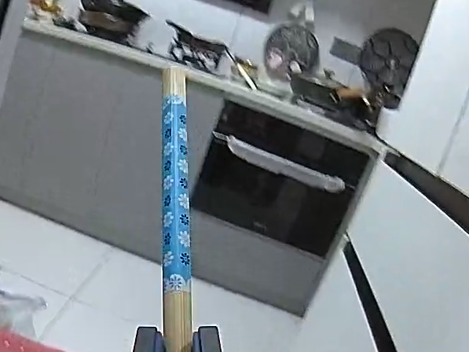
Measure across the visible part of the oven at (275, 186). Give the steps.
Actual size ≈ 43.5 cm
Edge pixels: (258, 233), (298, 127)
Size in pixels = √((298 - 258)² + (233 - 127)²) = 113 px
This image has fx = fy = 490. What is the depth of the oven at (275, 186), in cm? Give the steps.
Distance from the camera = focal length × actual size / size in pixels = 490 × 43.5 / 113 = 188.6 cm
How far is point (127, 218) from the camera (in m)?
1.940
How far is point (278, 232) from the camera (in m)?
1.847
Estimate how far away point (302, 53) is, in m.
2.080
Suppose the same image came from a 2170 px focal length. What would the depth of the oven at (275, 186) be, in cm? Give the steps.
Distance from the camera = focal length × actual size / size in pixels = 2170 × 43.5 / 113 = 835.4 cm
